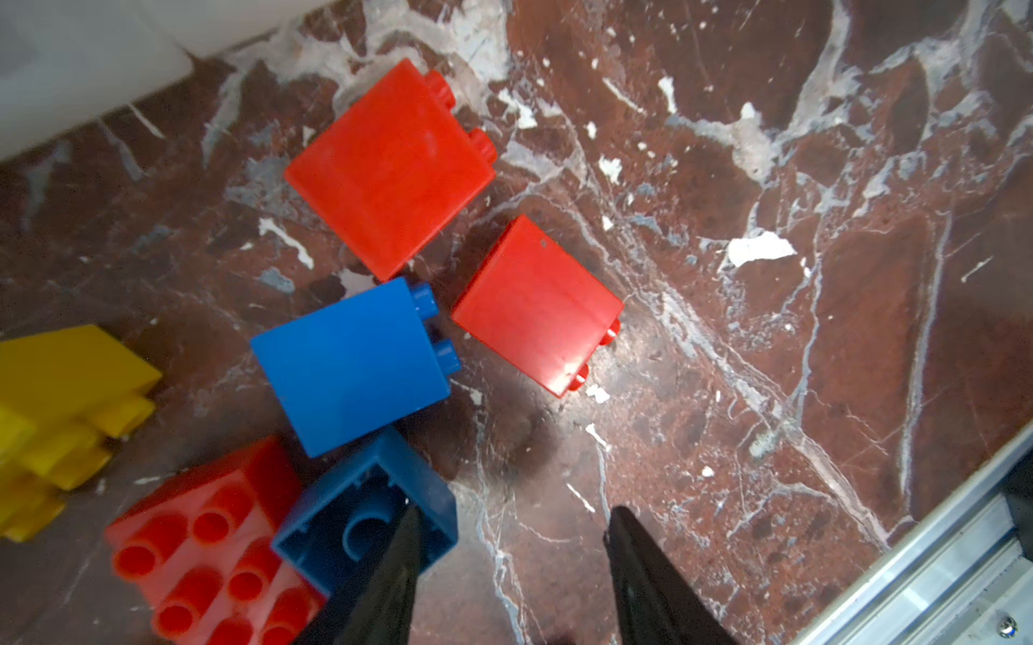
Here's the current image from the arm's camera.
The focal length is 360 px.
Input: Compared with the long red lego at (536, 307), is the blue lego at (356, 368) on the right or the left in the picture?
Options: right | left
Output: left
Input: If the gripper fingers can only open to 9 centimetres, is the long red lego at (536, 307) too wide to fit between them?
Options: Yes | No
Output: No
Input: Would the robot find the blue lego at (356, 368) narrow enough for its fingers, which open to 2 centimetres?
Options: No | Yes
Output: No
